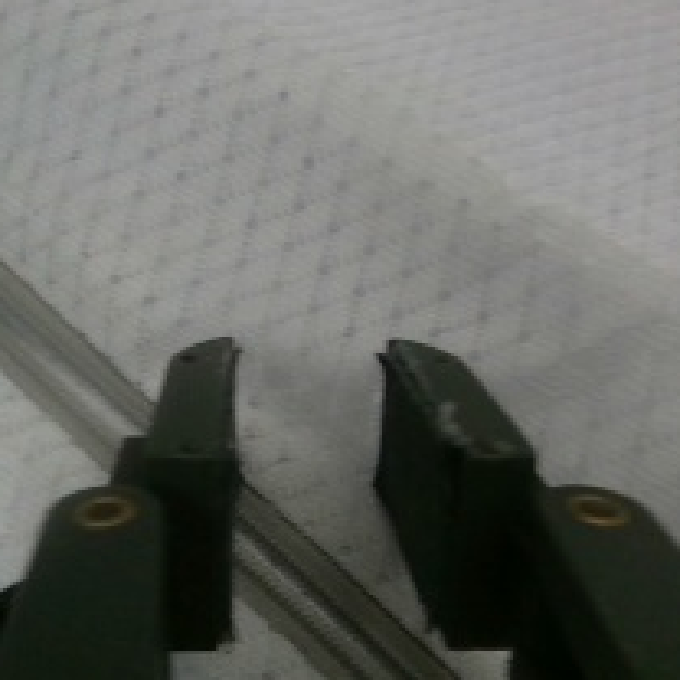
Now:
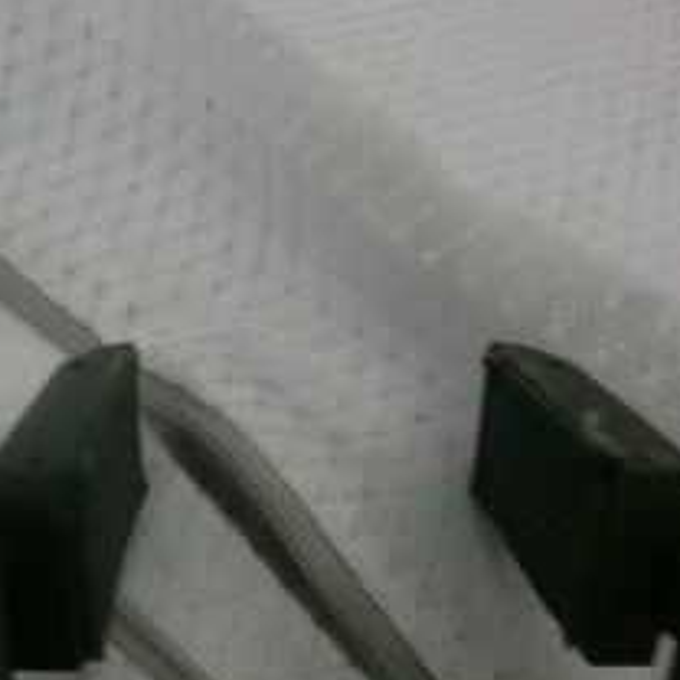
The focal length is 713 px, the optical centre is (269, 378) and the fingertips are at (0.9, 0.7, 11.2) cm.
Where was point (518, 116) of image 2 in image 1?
[564, 113]
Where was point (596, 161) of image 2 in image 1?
[642, 156]
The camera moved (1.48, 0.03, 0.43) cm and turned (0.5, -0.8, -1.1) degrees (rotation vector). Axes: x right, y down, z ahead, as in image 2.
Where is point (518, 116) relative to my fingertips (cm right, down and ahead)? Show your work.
In image 1: (564, 113)
Lens distortion: small
With the camera's turn undone = (564, 113) rotated by (-0.5, 0.8, 1.1) degrees = (580, 124)
Disparity in x = 580 - 518 = 62 px
Pixels from centre = 580 - 269 = 311 px
Depth = (focal length · move right - pixels from centre · move ahead) / disparity = (713 · 1.48 - 311 · 0.43) / 62 = (1055.24 - 133.73) / 62 = 921.51 / 62 = 14.9 cm
Right of the camera = (x - centre x) · depth / focal length = (518 - 269) · 14.9 / 713 = 5.2 cm
Down from the camera = (y - centre y) · depth / focal length = (116 - 378) · 14.9 / 713 = -5.5 cm
Offset = (right, down, depth) - fingertips = (5.2, -5.5, 14.9) - (0.9, 0.7, 11.2) = (4.3, -6.2, 3.7) cm
Between the fingers? no
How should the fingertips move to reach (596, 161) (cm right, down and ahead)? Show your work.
In image 1: (642, 156)
Lens distortion: small
With the camera's turn undone = (642, 156) rotated by (-0.5, 0.8, 1.1) degrees = (658, 168)
Disparity in x = 658 - 596 = 62 px
Pixels from centre = 658 - 269 = 389 px
Depth = (focal length · move right - pixels from centre · move ahead) / disparity = (713 · 1.48 - 389 · 0.43) / 62 = (1055.24 - 167.27) / 62 = 887.97 / 62 = 14.3 cm
Right of the camera = (x - centre x) · depth / focal length = (596 - 269) · 14.3 / 713 = 6.6 cm
Down from the camera = (y - centre y) · depth / focal length = (161 - 378) · 14.3 / 713 = -4.4 cm
Offset = (right, down, depth) - fingertips = (6.6, -4.4, 14.3) - (0.9, 0.7, 11.2) = (5.7, -5.1, 3.1) cm
Between the fingers? no
